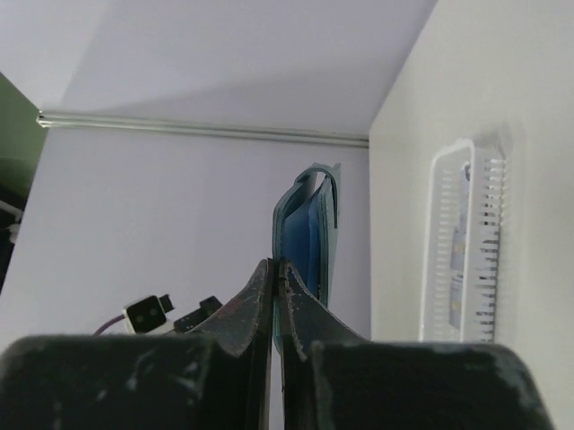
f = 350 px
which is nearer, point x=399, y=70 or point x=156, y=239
Depth-wise, of point x=399, y=70 and point x=156, y=239, the nearer is point x=399, y=70.
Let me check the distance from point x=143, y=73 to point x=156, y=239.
The Euclidean distance from point x=143, y=73 to point x=156, y=239 measures 41.3cm.
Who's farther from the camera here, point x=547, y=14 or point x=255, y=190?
Comparing how far point x=547, y=14 and point x=255, y=190 are from the camera, the farther is point x=255, y=190.
